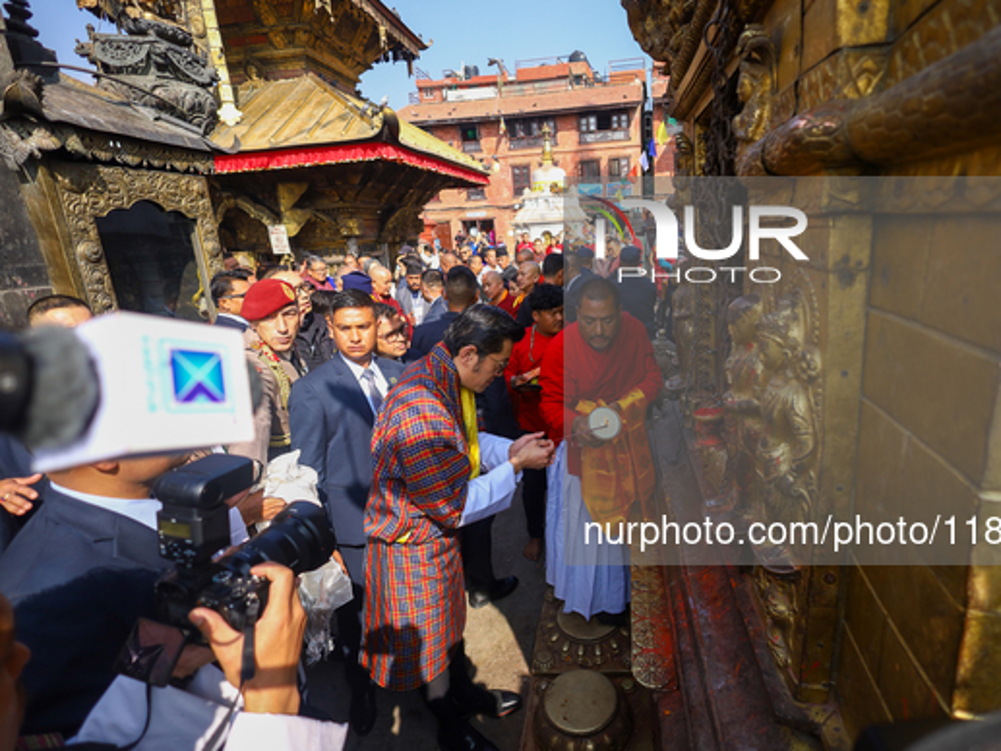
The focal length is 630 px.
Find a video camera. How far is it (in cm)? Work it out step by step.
Location: (212, 535)
Edges: (159, 552), (330, 529)
Apparent span = √((330 − 159)² + (552 − 529)²) = 173 px
Physical span ≈ 24.7 cm
Distance = focal length × physical span ÷ apparent span = 630 × 24.7 ÷ 173 = 89.9 cm
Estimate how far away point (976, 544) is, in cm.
81.8
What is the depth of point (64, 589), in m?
0.934
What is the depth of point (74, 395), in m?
0.545
